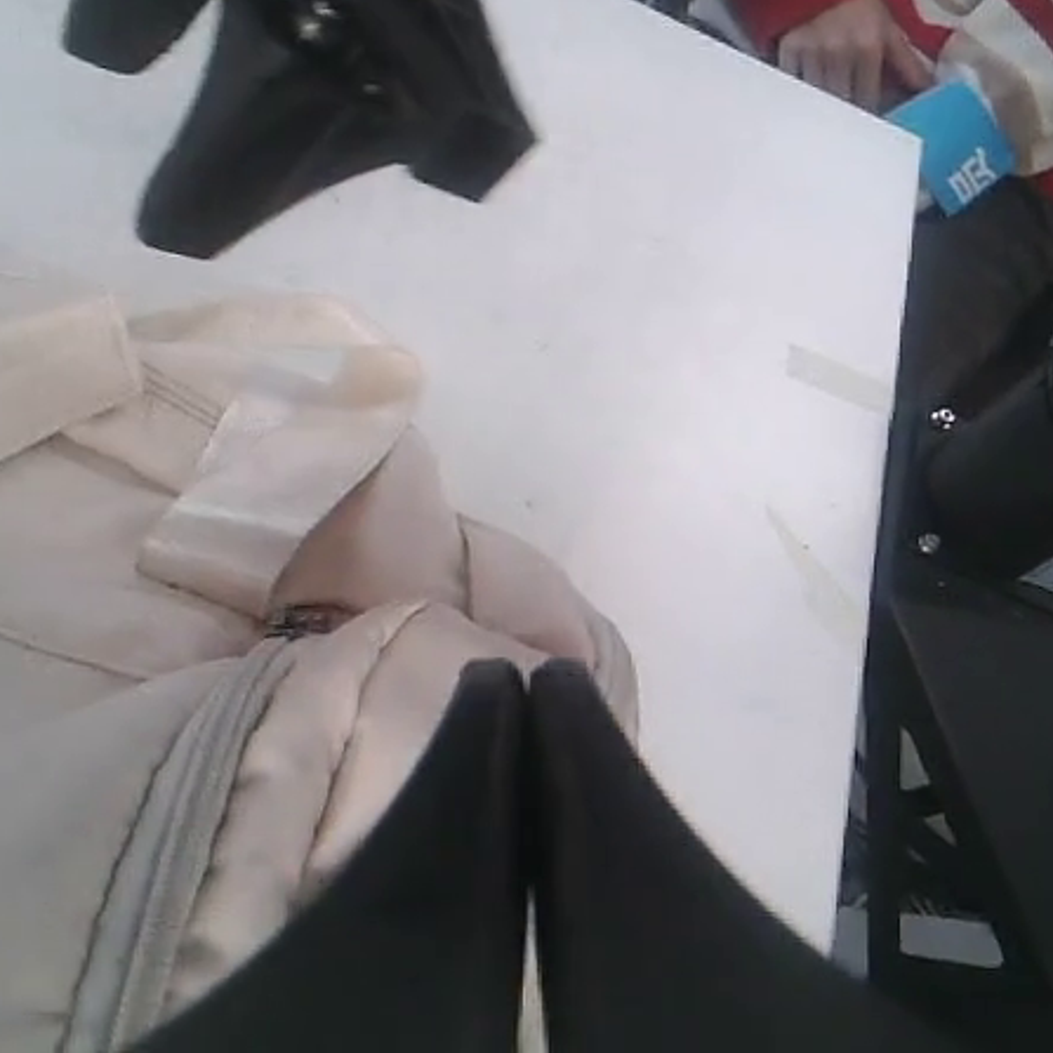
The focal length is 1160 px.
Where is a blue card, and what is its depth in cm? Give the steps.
Pixel: (964, 154)
Edges: (927, 91), (979, 193)
Span in pixels = sqrt((979 - 927)^2 + (193 - 91)^2) = 114 px
True span ≈ 8.2 cm
Distance = focal length * true span / span in pixels = 1160 * 8.2 / 114 = 83.4 cm
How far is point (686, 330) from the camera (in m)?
0.524
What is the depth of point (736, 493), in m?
0.485
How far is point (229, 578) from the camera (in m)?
0.314
